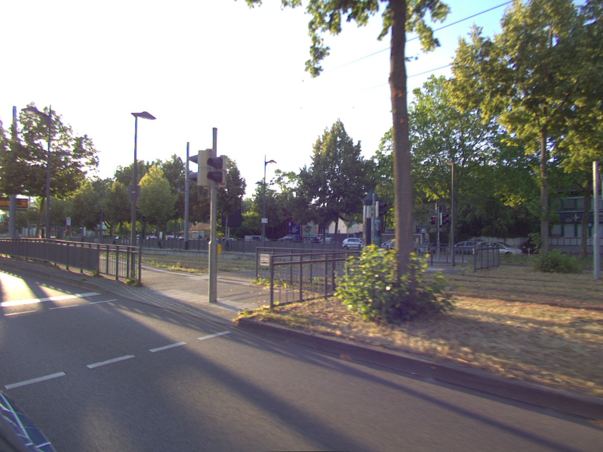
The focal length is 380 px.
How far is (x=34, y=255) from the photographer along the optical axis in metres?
16.4

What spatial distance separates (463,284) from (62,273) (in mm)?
12788

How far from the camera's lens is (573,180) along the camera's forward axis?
2119 centimetres

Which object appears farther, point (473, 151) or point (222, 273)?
point (473, 151)

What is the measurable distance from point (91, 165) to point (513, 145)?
66.4 ft

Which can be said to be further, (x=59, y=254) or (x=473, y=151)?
(x=473, y=151)

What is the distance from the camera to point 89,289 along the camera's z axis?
9846mm

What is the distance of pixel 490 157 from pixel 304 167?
1658 cm

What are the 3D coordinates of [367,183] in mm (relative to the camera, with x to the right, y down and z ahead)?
(6141, -3860, 34785)

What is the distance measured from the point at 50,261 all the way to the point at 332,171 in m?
23.2

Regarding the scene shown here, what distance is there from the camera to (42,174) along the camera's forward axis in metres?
18.2

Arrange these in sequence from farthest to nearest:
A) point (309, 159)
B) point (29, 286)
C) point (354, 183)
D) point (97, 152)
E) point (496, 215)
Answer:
point (496, 215), point (309, 159), point (354, 183), point (97, 152), point (29, 286)

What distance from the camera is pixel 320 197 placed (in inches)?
1318

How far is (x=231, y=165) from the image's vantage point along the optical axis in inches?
1078

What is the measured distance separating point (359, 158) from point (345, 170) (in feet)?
18.6

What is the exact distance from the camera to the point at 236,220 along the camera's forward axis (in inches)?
1791

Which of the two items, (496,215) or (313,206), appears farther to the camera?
(496,215)

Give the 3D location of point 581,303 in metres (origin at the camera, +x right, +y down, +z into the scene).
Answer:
(5.33, 1.44, 7.02)

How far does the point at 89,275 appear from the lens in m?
12.3

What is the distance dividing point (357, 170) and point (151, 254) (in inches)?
746

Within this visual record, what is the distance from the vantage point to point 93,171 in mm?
20612

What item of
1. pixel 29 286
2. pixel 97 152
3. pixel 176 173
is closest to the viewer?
pixel 29 286

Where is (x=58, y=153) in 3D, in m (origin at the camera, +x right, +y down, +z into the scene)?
(-10.36, -3.01, 16.30)
